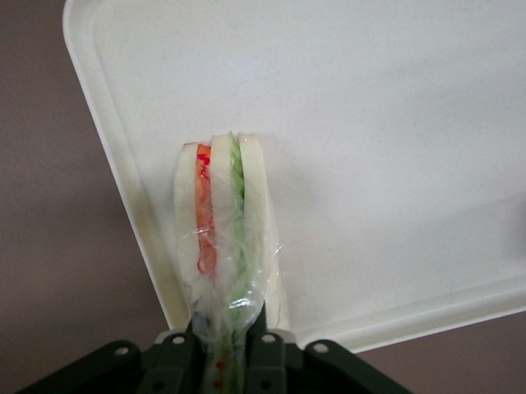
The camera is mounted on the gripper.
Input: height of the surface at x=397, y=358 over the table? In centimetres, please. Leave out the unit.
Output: 0.0
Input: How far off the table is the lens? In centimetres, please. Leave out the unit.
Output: 20.6
